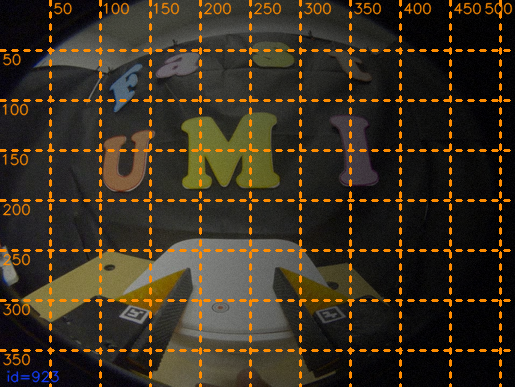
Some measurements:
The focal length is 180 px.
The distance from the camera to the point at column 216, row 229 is 623 millimeters.
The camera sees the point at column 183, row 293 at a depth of 108 millimeters.
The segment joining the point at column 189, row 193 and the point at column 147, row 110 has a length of 502 millimeters.
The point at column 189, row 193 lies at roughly 612 millimeters from the camera.
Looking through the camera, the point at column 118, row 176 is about 596 millimeters away.
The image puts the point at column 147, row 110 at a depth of 583 millimeters.
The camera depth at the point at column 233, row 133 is 585 millimeters.
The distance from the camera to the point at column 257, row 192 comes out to 607 millimeters.
